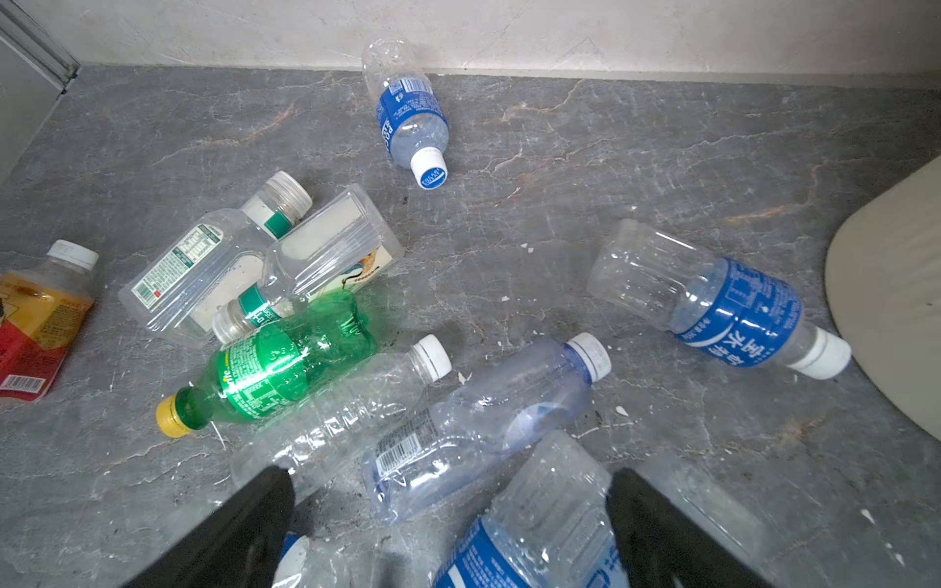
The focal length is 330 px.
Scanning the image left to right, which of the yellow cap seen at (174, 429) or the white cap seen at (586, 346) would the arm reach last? the white cap
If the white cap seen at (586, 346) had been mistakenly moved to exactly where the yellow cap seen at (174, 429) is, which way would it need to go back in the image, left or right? right
